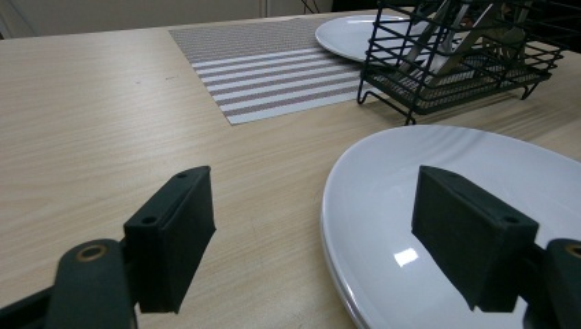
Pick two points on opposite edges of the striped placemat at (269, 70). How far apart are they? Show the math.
True span ≈ 19.8 cm
Opposite edges: (200, 77), (356, 63)
Span in the image = √((356 − 200)² + (77 − 63)²) = 157 px
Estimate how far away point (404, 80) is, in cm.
27.5
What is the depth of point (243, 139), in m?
0.245
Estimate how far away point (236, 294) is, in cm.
14.5
